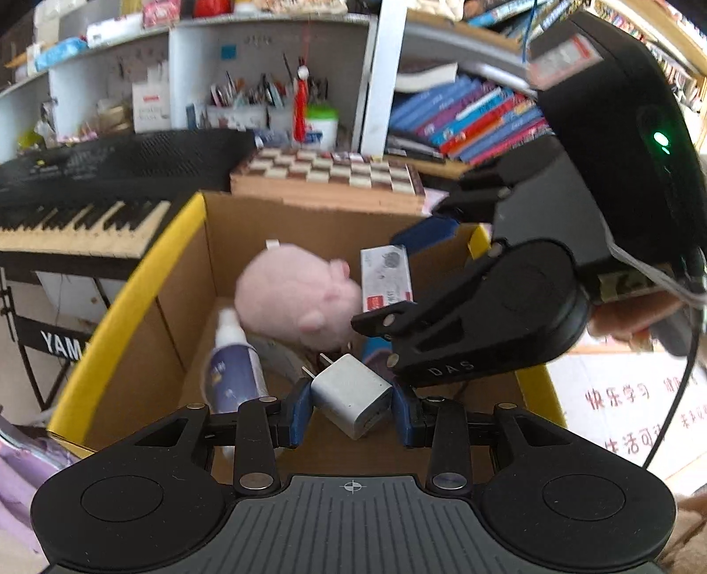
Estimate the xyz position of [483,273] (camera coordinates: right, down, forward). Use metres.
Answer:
(0.053, -0.013, 0.128)

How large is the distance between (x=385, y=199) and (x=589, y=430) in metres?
0.395

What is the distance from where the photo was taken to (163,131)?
514mm

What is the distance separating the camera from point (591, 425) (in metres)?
0.258

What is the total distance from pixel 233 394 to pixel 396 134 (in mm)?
574

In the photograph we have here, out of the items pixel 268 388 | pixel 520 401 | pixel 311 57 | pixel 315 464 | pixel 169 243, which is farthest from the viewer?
pixel 311 57

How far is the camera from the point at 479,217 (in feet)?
0.573

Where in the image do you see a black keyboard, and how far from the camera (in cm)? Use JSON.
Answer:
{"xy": [89, 194], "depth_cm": 40.0}

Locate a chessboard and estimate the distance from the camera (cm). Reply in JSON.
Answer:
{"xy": [332, 177], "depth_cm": 45.7}

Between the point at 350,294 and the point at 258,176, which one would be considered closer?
the point at 350,294

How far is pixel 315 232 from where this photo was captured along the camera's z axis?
10.48 inches

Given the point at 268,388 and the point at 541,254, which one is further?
the point at 268,388

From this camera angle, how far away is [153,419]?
0.189 meters

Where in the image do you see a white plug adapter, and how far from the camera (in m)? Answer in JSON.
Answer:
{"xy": [351, 395], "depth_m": 0.133}

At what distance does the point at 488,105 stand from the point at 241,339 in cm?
64.1

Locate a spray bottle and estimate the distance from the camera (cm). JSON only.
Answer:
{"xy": [232, 367], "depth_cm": 18.3}

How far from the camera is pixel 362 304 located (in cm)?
21.7

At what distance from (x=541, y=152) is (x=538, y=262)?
0.079 metres

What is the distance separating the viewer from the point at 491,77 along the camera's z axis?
1.554ft

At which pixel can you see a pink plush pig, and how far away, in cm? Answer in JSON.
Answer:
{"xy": [296, 296], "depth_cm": 20.8}

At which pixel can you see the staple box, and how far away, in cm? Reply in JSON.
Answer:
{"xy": [385, 278], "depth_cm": 21.2}

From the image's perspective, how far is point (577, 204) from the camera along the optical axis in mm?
97

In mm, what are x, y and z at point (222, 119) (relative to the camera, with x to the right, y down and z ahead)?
(-293, -413, 607)
